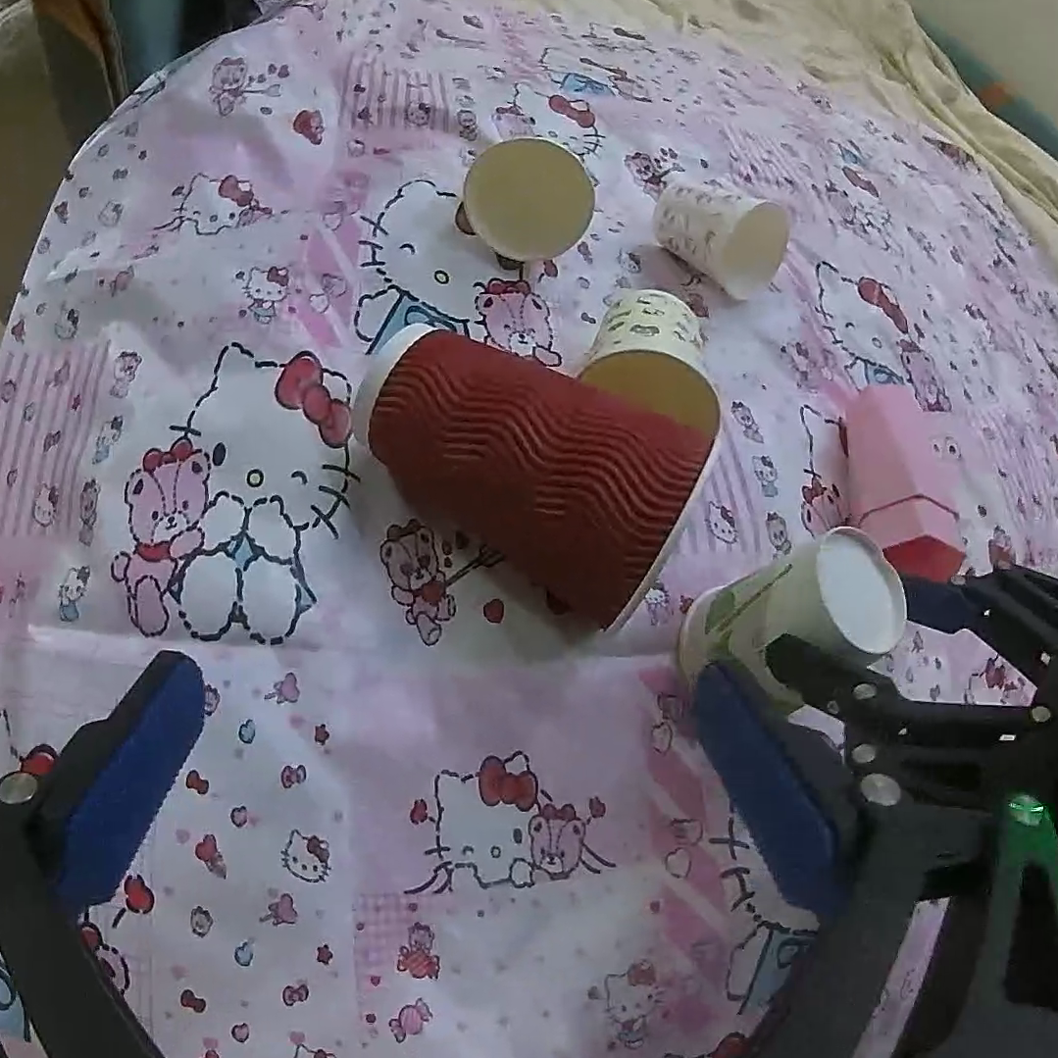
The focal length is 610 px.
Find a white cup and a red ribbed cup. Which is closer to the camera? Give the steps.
White cup: pixel (734, 235), depth ≈ 30.4 cm
Red ribbed cup: pixel (560, 475), depth ≈ 19.7 cm
Depths: 19.7 < 30.4
Answer: red ribbed cup
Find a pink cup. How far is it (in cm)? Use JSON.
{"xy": [903, 487], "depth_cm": 24.7}
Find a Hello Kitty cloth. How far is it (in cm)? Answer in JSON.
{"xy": [451, 837], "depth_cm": 19.3}
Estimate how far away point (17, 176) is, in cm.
48.8
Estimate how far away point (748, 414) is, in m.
0.32
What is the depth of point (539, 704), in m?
0.23
